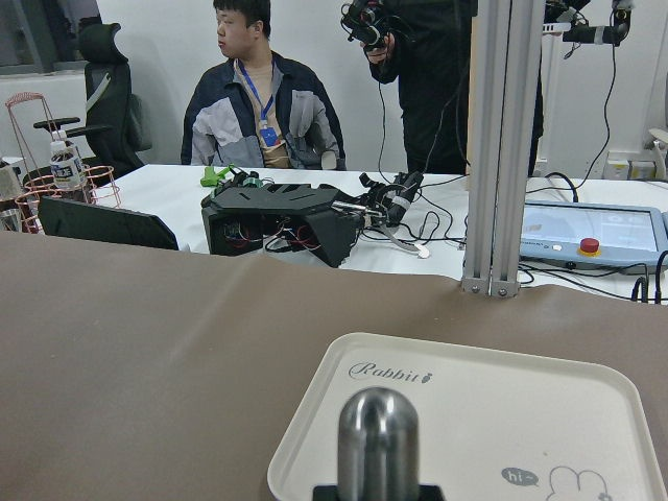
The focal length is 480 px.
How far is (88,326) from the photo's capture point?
25.46 inches

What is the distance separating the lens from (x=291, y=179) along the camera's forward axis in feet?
4.58

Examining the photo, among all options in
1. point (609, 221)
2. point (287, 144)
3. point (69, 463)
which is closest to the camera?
point (69, 463)

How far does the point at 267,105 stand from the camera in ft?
6.08

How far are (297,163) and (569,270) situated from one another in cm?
120.4

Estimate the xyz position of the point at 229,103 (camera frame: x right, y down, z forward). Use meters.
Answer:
(-0.408, -0.558, 1.855)

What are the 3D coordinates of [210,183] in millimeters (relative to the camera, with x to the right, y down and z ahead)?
(-367, -193, 1418)

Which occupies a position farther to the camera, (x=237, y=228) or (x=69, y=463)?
(x=237, y=228)

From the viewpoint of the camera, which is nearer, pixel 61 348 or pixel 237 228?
pixel 61 348

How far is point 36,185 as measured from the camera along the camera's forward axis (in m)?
1.27

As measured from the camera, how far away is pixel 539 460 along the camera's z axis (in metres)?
0.41

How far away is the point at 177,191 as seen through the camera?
1.40 meters

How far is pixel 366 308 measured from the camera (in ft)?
2.05

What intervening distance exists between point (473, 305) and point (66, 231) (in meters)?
0.83

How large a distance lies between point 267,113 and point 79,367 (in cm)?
144.5

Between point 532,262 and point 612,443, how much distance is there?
19.53 inches

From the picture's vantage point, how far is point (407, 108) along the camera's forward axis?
1.47 meters

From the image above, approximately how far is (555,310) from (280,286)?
36.1 centimetres

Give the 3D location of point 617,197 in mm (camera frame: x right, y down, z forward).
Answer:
(637, -116, 1089)

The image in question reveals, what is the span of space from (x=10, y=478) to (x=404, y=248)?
723 millimetres

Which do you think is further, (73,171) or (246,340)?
(73,171)

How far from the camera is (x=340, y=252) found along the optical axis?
92.6cm

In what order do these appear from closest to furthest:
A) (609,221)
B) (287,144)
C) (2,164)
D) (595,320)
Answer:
(595,320)
(609,221)
(2,164)
(287,144)
